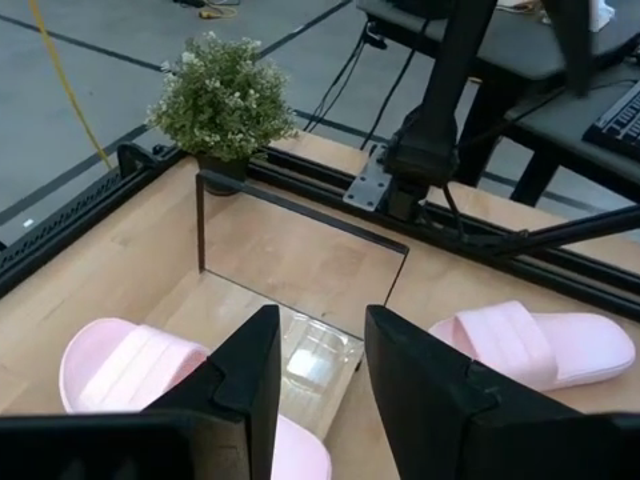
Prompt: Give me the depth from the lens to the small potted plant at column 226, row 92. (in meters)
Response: About 0.518 meters

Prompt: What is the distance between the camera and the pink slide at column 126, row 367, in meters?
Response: About 0.343 meters

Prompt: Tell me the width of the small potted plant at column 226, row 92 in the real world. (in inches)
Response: About 6.2 inches

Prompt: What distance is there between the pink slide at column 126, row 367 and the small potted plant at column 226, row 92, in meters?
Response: About 0.336 meters

